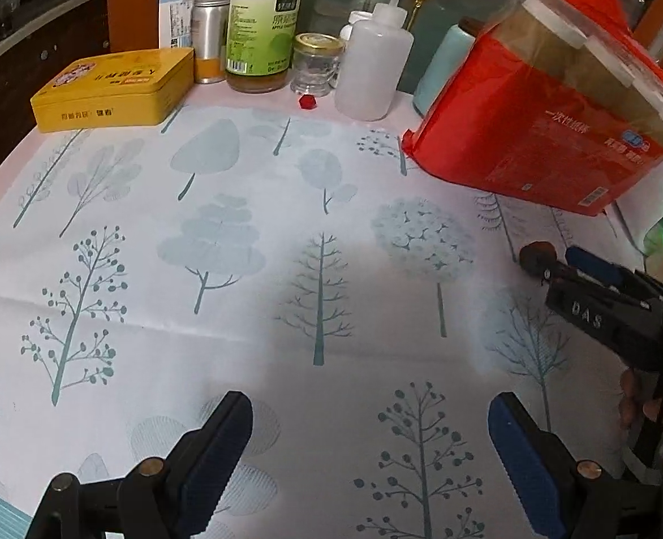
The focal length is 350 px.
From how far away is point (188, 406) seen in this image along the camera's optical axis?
167 mm

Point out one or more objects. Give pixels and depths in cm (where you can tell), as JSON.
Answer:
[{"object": "white squeeze bottle", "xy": [371, 69], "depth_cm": 30.3}, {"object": "yellow tin", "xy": [114, 89], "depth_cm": 25.8}, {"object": "vinegar bottle", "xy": [264, 12]}, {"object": "small jar", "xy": [318, 63], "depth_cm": 33.2}]

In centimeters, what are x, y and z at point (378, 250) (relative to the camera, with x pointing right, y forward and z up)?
(3.3, 24.9, 1.4)

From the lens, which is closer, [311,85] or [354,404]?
[354,404]

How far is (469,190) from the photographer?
0.314 m

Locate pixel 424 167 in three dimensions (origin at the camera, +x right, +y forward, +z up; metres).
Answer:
(0.086, 0.311, 0.098)

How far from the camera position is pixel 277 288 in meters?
0.218

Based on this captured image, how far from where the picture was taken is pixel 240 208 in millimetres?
250

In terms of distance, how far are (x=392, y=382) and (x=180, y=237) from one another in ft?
0.559

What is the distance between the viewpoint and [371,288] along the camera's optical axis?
230 millimetres

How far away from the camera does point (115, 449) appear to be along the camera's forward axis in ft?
0.472

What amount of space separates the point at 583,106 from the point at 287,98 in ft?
0.966

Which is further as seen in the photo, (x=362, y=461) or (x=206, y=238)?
(x=206, y=238)

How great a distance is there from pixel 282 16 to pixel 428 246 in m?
0.271

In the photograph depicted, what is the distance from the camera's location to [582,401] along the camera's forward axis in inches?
8.08

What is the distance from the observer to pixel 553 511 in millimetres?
54

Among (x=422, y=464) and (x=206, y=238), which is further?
(x=206, y=238)

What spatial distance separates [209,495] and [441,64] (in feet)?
1.368
